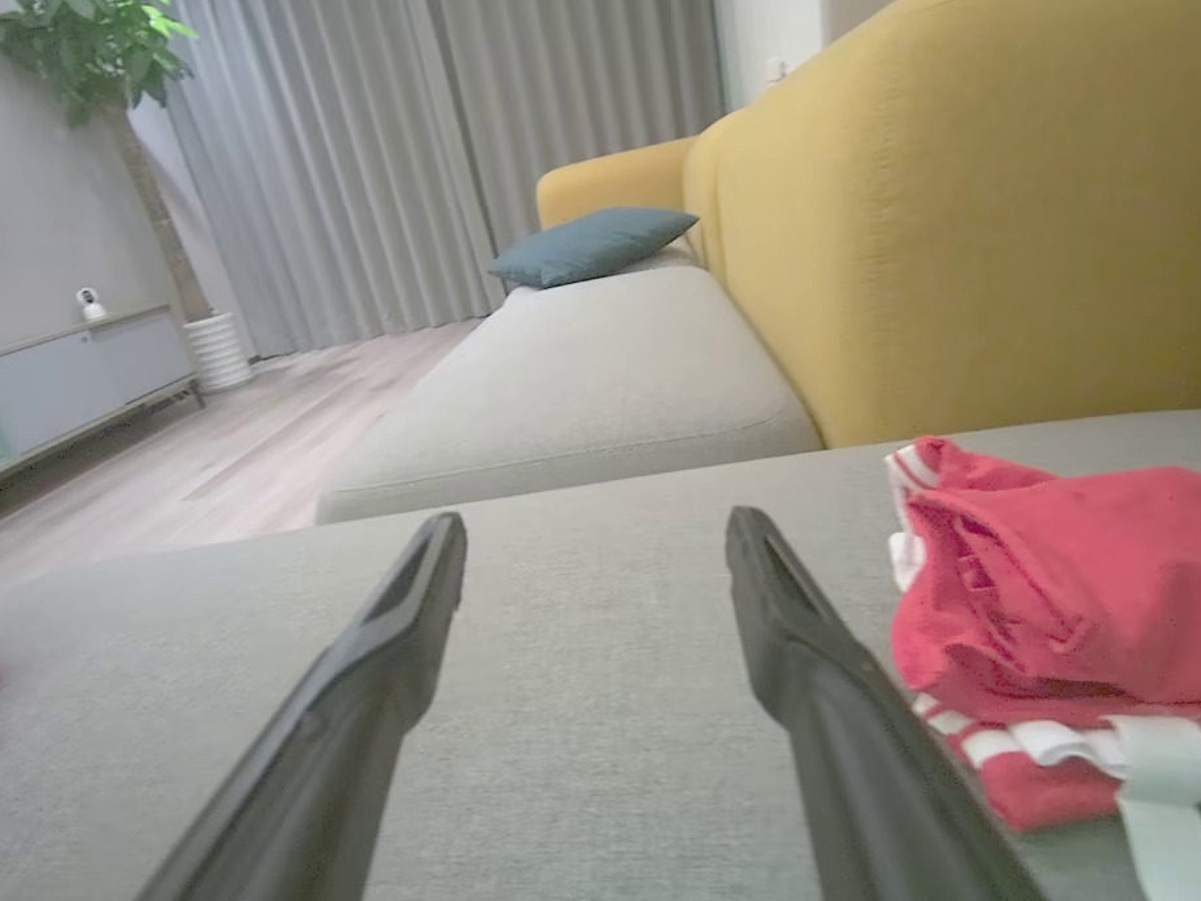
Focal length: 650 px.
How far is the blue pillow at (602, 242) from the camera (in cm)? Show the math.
Actual size ≈ 50.8 cm
Endpoints: (507, 278), (683, 213)
Apparent size = √((683 − 507)² + (278 − 213)²) = 188 px
Distance = focal length × actual size ÷ apparent size = 650 × 50.8 ÷ 188 = 175.6 cm
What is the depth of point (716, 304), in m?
1.097
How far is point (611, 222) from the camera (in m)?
1.773
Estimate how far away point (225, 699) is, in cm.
31.6
